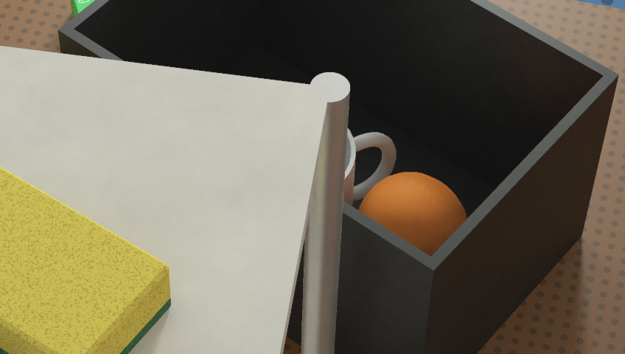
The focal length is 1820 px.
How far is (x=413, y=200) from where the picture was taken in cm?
118.2

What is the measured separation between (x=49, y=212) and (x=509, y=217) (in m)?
0.365

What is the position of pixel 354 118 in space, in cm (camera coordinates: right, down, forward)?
(3.1, -4.4, 134.9)

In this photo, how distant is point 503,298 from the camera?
3.957 feet

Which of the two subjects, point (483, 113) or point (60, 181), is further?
point (483, 113)

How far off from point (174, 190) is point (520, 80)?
0.379 metres

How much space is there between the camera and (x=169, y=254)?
0.880m

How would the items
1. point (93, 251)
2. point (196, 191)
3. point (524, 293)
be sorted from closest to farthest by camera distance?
point (93, 251), point (196, 191), point (524, 293)

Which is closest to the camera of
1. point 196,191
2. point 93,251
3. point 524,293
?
point 93,251

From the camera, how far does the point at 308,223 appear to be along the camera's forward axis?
103.3cm

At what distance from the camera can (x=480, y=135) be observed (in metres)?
1.281

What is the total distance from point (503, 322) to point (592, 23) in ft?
0.983

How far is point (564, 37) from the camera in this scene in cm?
141.0

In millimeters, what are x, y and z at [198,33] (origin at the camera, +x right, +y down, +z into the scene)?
(-82, -103, 1308)

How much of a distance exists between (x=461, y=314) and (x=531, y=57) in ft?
0.582

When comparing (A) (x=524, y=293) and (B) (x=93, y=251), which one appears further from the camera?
(A) (x=524, y=293)

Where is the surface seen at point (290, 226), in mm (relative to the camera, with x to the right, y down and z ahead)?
(-11, 24, 892)

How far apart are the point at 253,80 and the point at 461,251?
7.83 inches

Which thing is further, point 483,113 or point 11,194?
point 483,113

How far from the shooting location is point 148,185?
2.974ft

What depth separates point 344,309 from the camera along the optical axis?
115.3cm

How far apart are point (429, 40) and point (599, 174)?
0.574 feet

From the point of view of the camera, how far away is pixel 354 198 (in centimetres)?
127.2
